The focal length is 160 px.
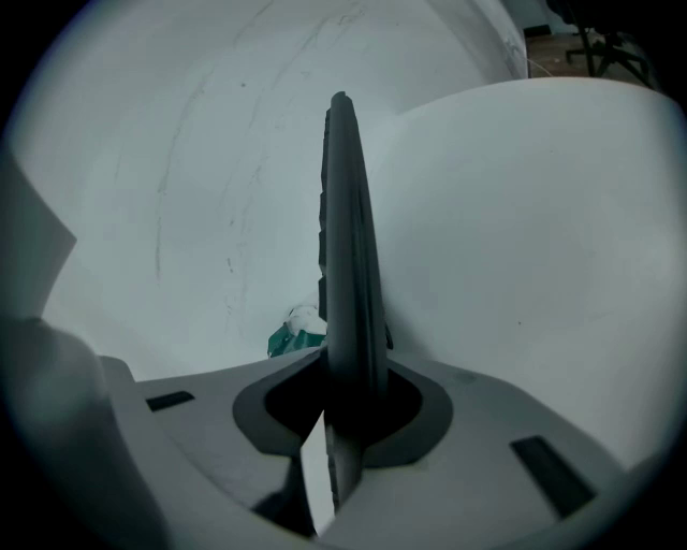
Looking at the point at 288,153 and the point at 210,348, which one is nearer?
the point at 288,153

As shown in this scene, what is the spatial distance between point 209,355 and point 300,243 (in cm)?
33.9

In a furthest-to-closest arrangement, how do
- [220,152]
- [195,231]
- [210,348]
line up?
[210,348]
[195,231]
[220,152]

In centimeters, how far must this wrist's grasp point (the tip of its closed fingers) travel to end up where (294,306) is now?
23.3

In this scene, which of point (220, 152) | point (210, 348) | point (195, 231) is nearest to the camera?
point (220, 152)

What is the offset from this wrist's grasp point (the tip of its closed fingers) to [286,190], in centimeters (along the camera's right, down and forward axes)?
(-8.2, -17.6, 11.7)

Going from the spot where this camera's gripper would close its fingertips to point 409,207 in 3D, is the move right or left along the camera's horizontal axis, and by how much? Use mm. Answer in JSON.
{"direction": "right", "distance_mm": 116}

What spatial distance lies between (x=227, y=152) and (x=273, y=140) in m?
0.068

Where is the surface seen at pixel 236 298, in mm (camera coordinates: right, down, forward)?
(-198, 49, 264)

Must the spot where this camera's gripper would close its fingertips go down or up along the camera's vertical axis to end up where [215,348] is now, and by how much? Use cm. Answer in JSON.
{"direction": "down", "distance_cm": 12.0}

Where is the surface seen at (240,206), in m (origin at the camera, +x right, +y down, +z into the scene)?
(-0.154, -0.096, 0.208)

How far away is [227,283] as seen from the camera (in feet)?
0.807

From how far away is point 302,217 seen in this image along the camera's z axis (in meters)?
0.251

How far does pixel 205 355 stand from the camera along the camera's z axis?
283 millimetres

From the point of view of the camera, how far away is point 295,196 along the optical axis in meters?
0.232

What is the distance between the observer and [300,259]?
0.280m

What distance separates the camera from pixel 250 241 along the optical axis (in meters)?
0.235

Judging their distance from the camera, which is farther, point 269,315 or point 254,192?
point 269,315

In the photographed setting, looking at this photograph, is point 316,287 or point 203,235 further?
point 316,287

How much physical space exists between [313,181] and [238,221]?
13.1 centimetres

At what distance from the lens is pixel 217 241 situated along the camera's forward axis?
213mm

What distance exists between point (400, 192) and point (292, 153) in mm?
185

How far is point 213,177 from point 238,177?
1.52 inches

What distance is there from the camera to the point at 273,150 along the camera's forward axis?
191 mm

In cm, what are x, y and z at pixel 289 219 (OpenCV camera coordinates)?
(-8.8, -8.3, 24.5)

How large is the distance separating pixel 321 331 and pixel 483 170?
350 mm

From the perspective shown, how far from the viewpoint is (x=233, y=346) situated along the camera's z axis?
30.3 centimetres
